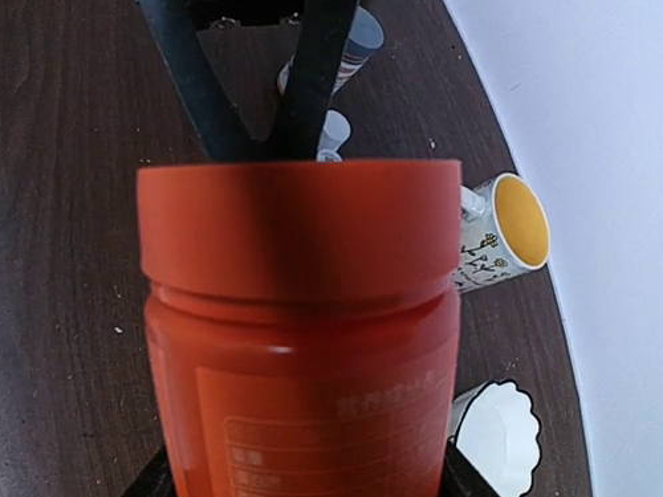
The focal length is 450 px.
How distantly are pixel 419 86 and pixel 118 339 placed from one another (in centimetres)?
45.8

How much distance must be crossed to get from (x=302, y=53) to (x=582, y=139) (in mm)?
585

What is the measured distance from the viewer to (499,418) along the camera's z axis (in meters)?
0.43

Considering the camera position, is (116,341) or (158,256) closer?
(158,256)

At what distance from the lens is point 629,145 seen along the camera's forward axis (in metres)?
0.50

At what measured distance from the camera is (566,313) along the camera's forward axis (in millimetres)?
590

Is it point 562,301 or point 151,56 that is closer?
point 151,56

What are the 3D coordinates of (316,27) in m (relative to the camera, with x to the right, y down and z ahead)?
(-0.003, -0.056, 0.105)

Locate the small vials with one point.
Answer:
(334, 127)

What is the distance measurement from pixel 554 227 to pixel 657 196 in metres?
0.16

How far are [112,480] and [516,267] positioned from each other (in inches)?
13.52

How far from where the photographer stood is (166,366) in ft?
0.18

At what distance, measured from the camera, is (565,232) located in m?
0.59

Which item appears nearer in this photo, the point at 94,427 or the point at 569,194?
the point at 94,427

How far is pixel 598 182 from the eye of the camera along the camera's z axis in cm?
54.2

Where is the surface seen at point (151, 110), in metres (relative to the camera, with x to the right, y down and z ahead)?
(-0.147, -0.113, 0.338)

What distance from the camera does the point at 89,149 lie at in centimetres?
30.1

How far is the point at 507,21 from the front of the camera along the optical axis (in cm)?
62.0
